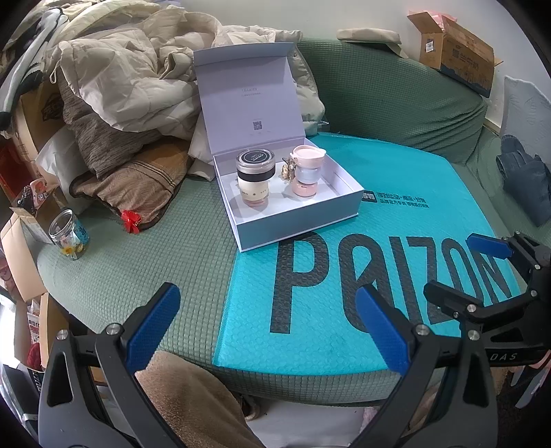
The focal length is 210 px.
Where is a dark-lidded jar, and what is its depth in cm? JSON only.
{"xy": [256, 176], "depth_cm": 32.9}
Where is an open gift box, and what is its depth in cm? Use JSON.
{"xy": [299, 220], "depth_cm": 31.7}
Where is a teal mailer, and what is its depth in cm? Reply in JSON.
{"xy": [378, 262], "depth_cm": 30.1}
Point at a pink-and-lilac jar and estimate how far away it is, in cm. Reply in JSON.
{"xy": [306, 171], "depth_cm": 36.4}
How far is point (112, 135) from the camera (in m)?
0.314
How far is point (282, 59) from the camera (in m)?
0.402
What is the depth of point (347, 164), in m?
0.488
